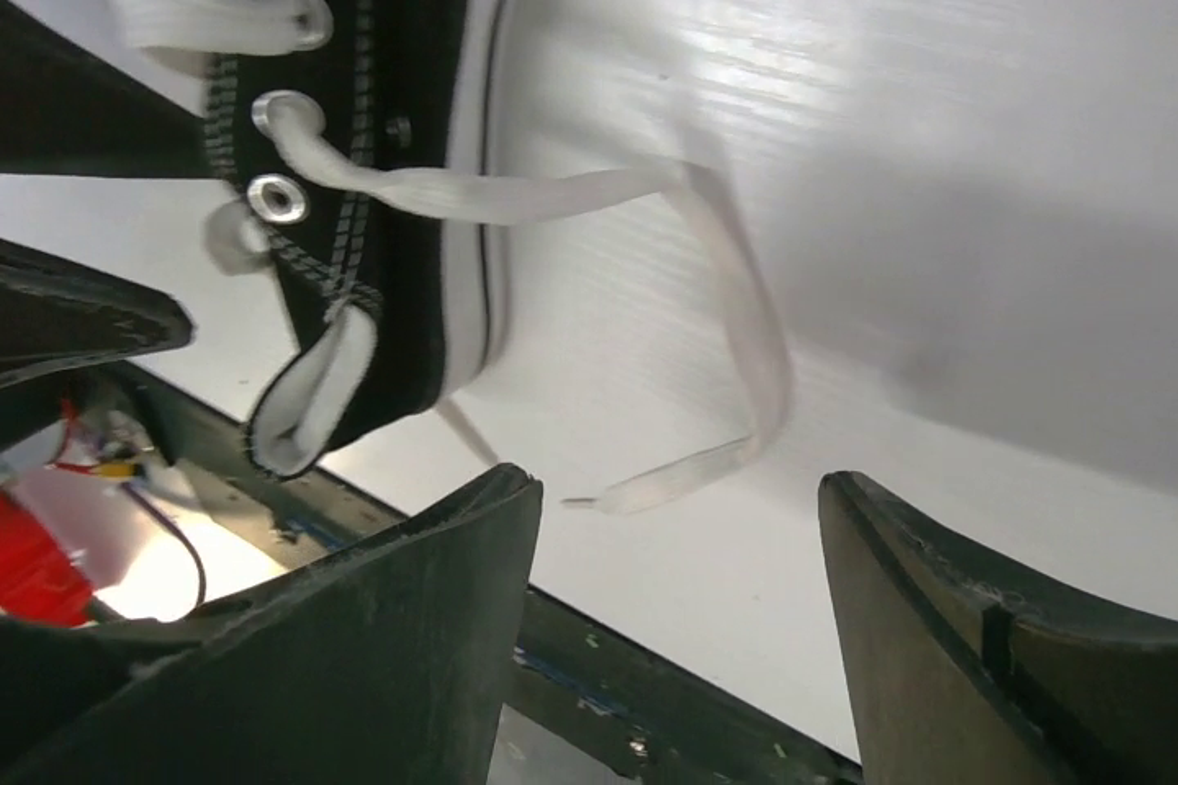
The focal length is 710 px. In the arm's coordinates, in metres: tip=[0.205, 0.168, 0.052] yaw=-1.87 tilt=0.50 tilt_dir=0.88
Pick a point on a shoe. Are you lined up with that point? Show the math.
Shoe: pixel (344, 134)
Where the gripper would land: (754, 367)
Gap right in the image ≈ -0.065 m
Gap up in the image ≈ 0.063 m
Image right, in the arm's axes = (cos(yaw), sin(yaw)) = (cos(-1.87), sin(-1.87)) = (-0.295, -0.956)
Image up, in the arm's axes = (-sin(yaw), cos(yaw)) = (0.956, -0.295)
Move = gap right * image right + gap up * image up = -0.065 * (-0.295, -0.956) + 0.063 * (0.956, -0.295) = (0.079, 0.044) m
Target = tip + move = (0.205, 0.168) + (0.079, 0.044) = (0.284, 0.212) m
Distance to move = sqrt(0.079^2 + 0.044^2) = 0.090 m
Lined up (within 0.02 m)? 0.090 >= 0.02, so no
